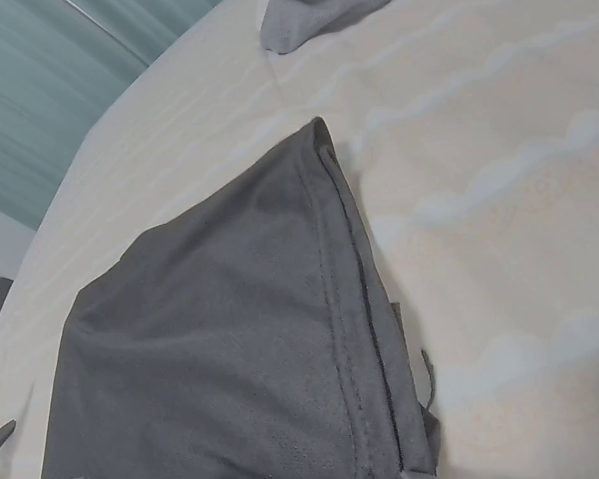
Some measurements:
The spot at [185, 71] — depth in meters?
0.64 m

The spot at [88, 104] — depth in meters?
1.53 m

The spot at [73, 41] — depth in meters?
1.28 m

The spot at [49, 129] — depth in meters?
1.57 m

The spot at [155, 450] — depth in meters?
0.13 m

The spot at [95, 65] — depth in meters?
1.39 m

